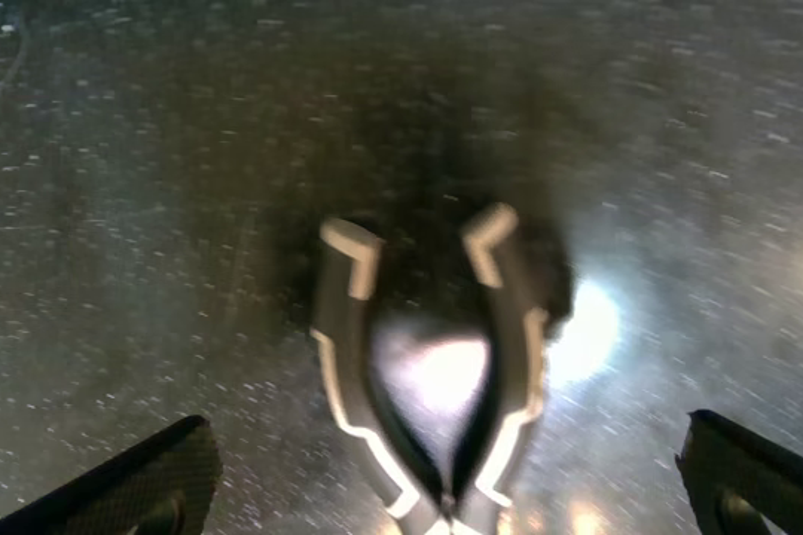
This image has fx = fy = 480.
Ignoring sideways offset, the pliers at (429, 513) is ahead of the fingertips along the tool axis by 1.2 centimetres.
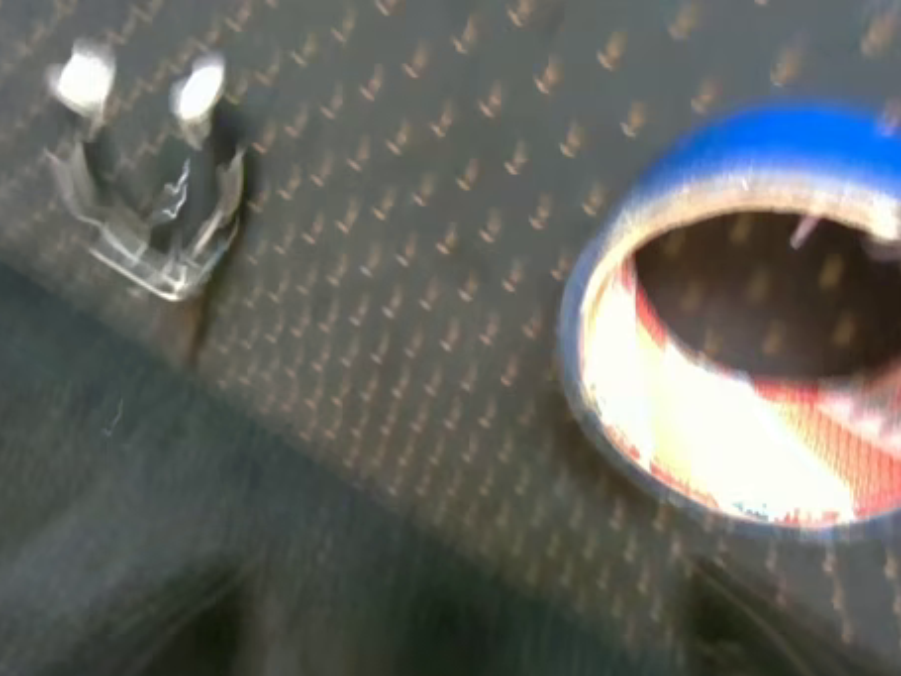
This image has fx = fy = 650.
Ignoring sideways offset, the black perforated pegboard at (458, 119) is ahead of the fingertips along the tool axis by 13.4 centimetres.
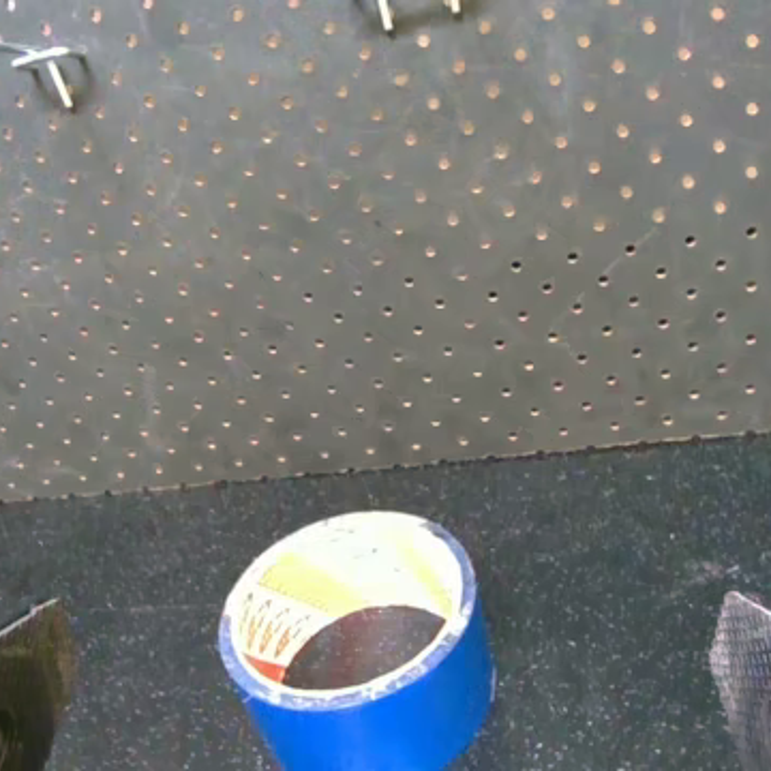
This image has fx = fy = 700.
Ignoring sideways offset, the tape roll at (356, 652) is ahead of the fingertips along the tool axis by 12.5 centimetres.
